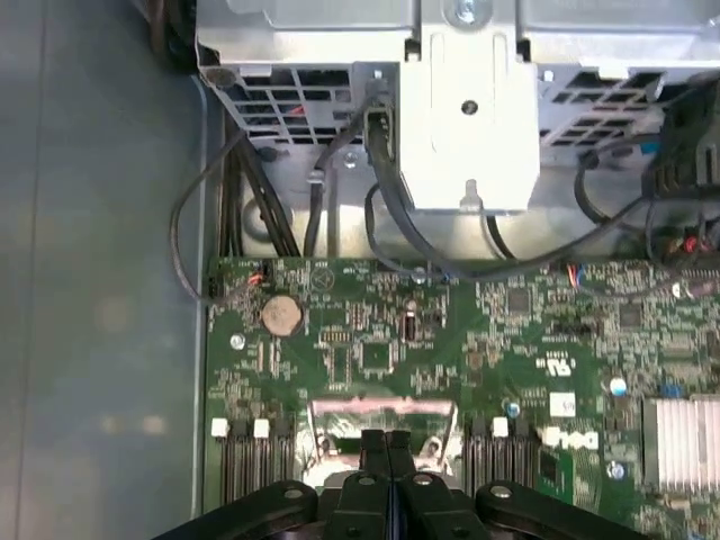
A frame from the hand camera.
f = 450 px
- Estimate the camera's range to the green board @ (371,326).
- Approximately 232 millimeters.
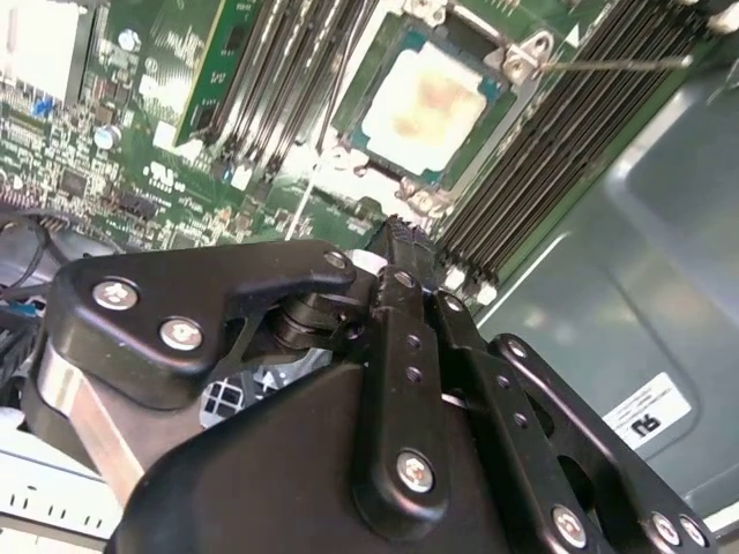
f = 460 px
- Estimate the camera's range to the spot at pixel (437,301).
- Approximately 128 millimeters.
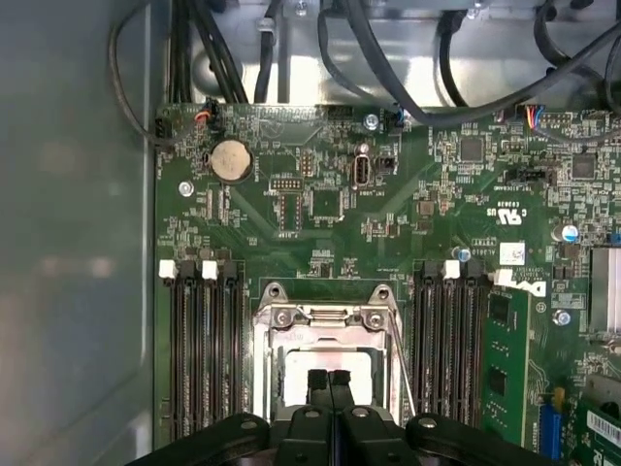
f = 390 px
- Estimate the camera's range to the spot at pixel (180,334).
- Approximately 196 millimeters.
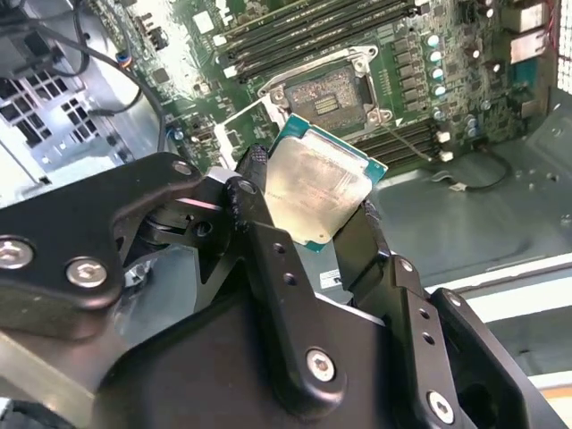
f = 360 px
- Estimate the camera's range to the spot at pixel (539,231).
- Approximately 235 millimeters.
